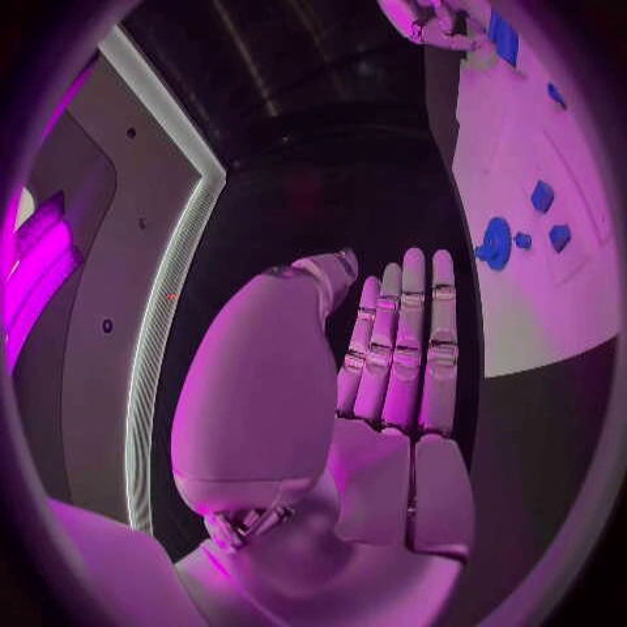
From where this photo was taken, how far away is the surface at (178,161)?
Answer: 111.9 cm or so.
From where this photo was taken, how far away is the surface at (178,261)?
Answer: 122.6 cm or so.
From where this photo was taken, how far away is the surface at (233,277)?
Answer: 104.6 cm or so.
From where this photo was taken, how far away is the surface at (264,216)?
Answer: 109.7 cm or so.
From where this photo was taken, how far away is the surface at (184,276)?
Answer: 126.9 cm or so.
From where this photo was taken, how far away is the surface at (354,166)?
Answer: 95.1 cm or so.
